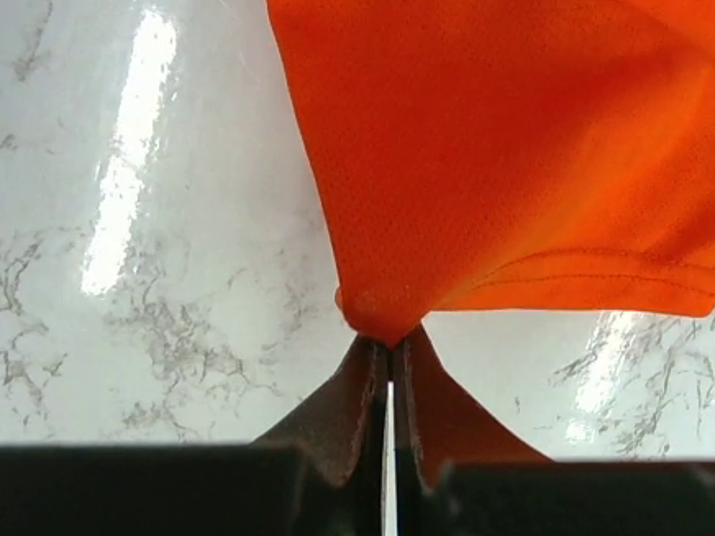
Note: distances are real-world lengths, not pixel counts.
Input: Estimate the distance that separates point [218, 389] and point [159, 276].
Output: 3.9 centimeters
Input: State how much farther from the camera point [218, 389] is than point [153, 15].
Output: 3.3 centimeters
Input: Tell me the distance from the viewpoint to point [669, 156].
Output: 18.3 centimeters
Input: For this image, is point [86, 443] less than 30 centimeters away from the camera?
Output: Yes
Input: Estimate the distance between the camera and point [159, 276].
Output: 18.6 centimeters
Input: Kindly provide the distance between point [474, 384] and point [86, 443].
Output: 12.1 centimeters
